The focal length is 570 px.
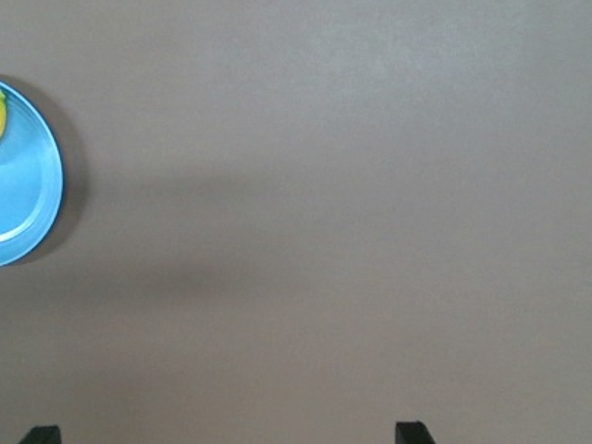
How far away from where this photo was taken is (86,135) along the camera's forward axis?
56.7 centimetres

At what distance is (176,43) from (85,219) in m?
0.205

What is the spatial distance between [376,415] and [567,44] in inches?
17.00

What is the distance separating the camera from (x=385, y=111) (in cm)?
56.8

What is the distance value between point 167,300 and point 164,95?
0.705ft

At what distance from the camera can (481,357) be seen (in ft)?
2.039

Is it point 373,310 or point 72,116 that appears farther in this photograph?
point 373,310

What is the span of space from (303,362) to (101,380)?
226 millimetres

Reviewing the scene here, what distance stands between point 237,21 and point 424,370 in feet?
1.363

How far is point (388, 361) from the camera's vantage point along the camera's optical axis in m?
0.621

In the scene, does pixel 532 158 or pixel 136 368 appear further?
pixel 136 368

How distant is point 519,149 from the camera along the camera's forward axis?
57.8cm

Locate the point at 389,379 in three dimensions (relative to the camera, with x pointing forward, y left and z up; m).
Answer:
(0.625, -0.102, -0.173)

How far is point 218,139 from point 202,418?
1.025 feet

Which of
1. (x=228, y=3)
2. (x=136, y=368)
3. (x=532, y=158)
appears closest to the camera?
(x=228, y=3)

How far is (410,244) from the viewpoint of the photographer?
0.596m

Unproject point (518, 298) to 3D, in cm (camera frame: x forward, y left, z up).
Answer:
(60.9, -23.5, -8.1)

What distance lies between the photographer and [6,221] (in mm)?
576

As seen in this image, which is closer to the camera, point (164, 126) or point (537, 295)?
point (164, 126)

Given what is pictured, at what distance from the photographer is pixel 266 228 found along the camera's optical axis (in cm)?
58.9

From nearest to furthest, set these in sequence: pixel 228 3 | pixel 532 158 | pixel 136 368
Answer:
1. pixel 228 3
2. pixel 532 158
3. pixel 136 368

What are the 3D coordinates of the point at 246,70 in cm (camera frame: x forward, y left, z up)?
(55.7, 5.0, 14.9)

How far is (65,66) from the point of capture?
0.553 meters
